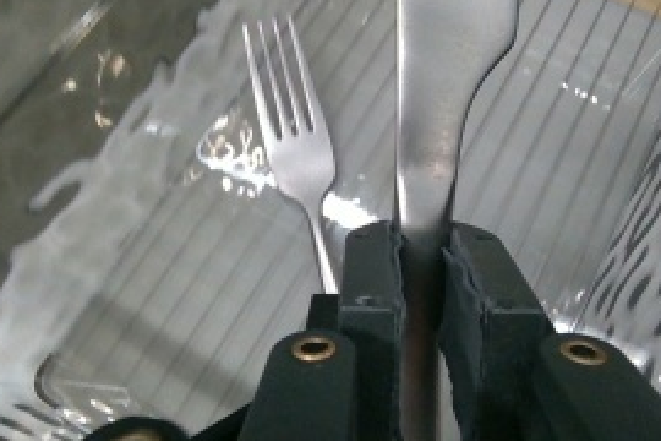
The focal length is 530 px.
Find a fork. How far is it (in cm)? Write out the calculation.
Location: (297, 145)
Opposite edges: (271, 163), (330, 148)
Apparent size = sqrt((330 - 271)**2 + (163 - 148)**2) = 61 px
True size ~ 2.3 cm
Depth = focal length * true size / apparent size = 530 * 2.3 / 61 = 20.0 cm
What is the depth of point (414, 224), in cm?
8.7
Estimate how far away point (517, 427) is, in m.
0.07
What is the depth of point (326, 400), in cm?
5.9
